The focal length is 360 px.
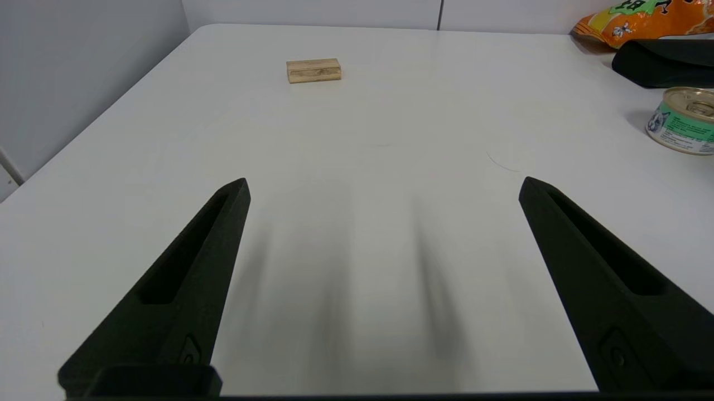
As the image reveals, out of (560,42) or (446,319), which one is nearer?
(446,319)

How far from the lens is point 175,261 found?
0.09 meters

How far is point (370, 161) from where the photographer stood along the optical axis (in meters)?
0.30

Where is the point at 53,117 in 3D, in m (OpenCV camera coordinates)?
(-0.265, -0.075, 0.305)

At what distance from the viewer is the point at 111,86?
385mm

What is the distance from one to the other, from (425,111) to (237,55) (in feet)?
0.91

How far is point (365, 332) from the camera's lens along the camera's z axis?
0.19 metres

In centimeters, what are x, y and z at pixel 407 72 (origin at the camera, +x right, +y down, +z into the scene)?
(5.6, -16.6, 44.7)

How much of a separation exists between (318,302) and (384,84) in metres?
0.30

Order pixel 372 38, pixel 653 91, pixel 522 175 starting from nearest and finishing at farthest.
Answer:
pixel 522 175 < pixel 653 91 < pixel 372 38

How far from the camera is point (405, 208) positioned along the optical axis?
260 mm

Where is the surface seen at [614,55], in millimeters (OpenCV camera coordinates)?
(360, -215, 508)

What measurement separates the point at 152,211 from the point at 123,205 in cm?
2.5

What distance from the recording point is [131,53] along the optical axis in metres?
0.42

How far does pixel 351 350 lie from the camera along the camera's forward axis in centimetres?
18.1

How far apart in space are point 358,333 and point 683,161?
32.7 cm

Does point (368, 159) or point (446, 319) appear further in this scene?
point (368, 159)

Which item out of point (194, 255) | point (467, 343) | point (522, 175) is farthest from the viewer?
point (522, 175)

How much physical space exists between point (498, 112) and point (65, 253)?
0.38m

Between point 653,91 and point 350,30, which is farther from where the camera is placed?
point 350,30

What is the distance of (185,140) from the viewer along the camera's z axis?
0.32m

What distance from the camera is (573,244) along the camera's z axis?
0.305ft

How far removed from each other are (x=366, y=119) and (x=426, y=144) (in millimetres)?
70
